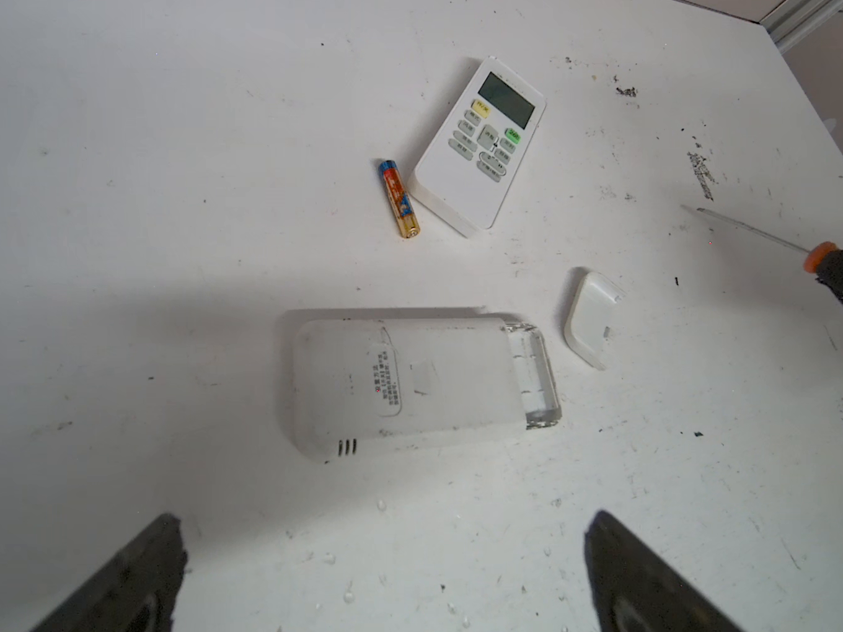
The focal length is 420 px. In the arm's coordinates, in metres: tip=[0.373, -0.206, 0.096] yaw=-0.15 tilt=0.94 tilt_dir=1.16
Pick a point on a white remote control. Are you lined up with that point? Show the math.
White remote control: at (465, 170)
Going straight down, the gripper lands at: (305, 518)
Gap right in the picture ≈ 0.077 m
Gap up in the picture ≈ 0.168 m
Picture right, in the arm's axes = (cos(yaw), sin(yaw)) = (cos(-0.15), sin(-0.15)) = (0.989, -0.149)
Picture up, in the arm's axes = (-sin(yaw), cos(yaw)) = (0.149, 0.989)
Move = gap right * picture right + gap up * picture up = 0.077 * (0.989, -0.149) + 0.168 * (0.149, 0.989) = (0.101, 0.155) m
New position = tip + move = (0.373, -0.206) + (0.101, 0.155) = (0.474, -0.051) m
Length of the move = sqrt(0.101^2 + 0.155^2) = 0.185 m
Lined up (within 0.02 m)? 0.185 >= 0.02, so no
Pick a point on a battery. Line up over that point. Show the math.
Battery: at (406, 222)
Going straight down, the gripper lands at: (305, 518)
Gap right in the picture ≈ 0.044 m
Gap up in the picture ≈ 0.133 m
Picture right, in the arm's axes = (cos(yaw), sin(yaw)) = (cos(-0.15), sin(-0.15)) = (0.989, -0.149)
Picture up, in the arm's axes = (-sin(yaw), cos(yaw)) = (0.149, 0.989)
Move = gap right * picture right + gap up * picture up = 0.044 * (0.989, -0.149) + 0.133 * (0.149, 0.989) = (0.063, 0.125) m
New position = tip + move = (0.373, -0.206) + (0.063, 0.125) = (0.436, -0.081) m
Length of the move = sqrt(0.063^2 + 0.125^2) = 0.140 m
Lined up before moving (within 0.02 m)? 0.140 >= 0.02, so no
